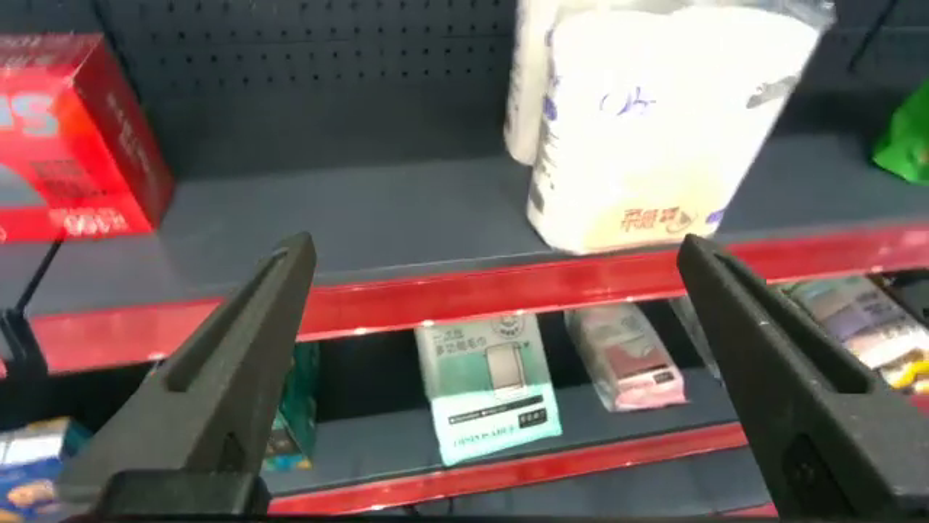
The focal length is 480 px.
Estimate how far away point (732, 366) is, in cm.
10.6
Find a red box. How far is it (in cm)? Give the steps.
Pixel: (84, 176)
Edge pixels: (86, 35), (86, 236)
Size in the image = 236 - 35 = 201 px
Actual size ≈ 13.4 cm
Distance from the camera = focal length × actual size / size in the image = 480 × 13.4 / 201 = 32.0 cm
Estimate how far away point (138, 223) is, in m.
0.35
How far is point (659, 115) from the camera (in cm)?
28.9
